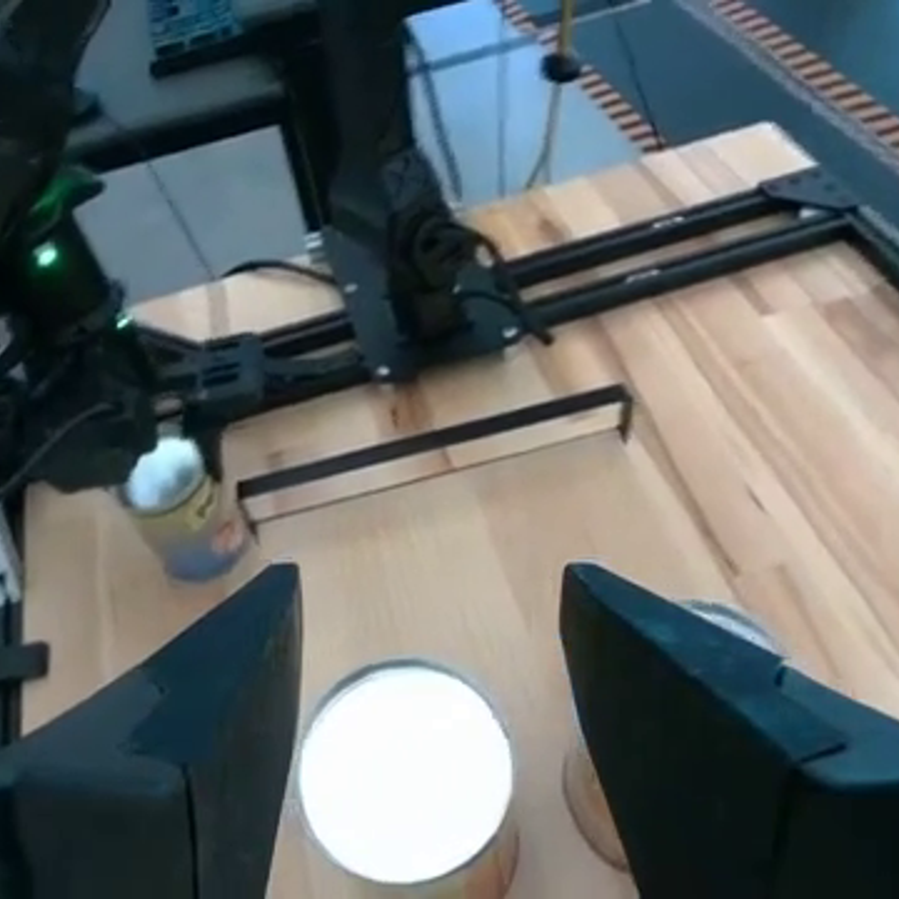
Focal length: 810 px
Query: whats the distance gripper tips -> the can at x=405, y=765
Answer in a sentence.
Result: The can at x=405, y=765 sits 16.2 cm from the gripper's fingertips.
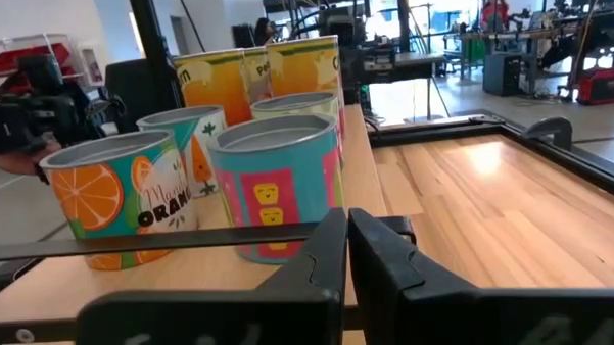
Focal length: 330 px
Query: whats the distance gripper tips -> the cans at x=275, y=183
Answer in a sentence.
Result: The cans at x=275, y=183 sits 5.5 cm from the gripper's fingertips.
